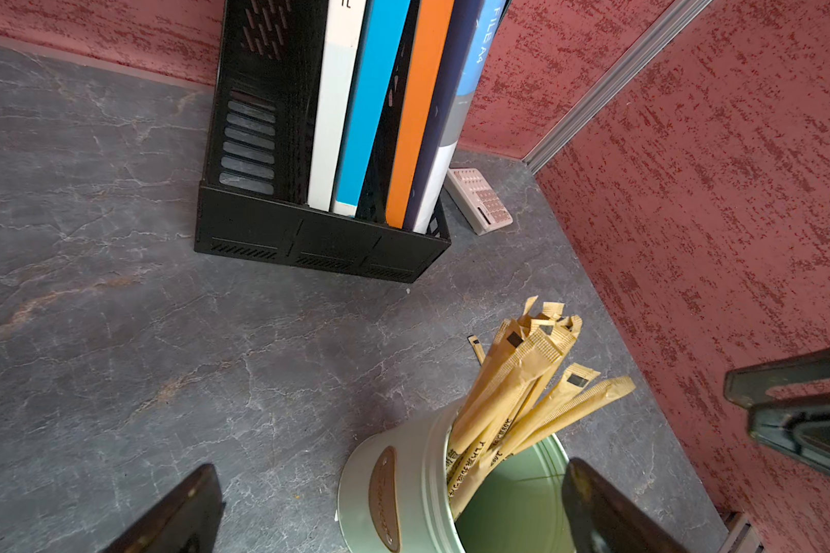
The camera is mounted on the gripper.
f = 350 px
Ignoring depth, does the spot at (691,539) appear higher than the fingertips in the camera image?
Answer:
no
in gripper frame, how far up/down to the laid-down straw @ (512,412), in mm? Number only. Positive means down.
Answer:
52
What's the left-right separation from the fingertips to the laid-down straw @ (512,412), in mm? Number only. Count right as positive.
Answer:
64
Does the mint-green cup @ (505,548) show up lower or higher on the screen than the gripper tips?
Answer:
lower
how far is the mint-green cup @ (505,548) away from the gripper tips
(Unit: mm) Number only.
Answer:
193
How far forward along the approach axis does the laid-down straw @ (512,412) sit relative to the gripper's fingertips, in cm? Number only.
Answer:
7.2
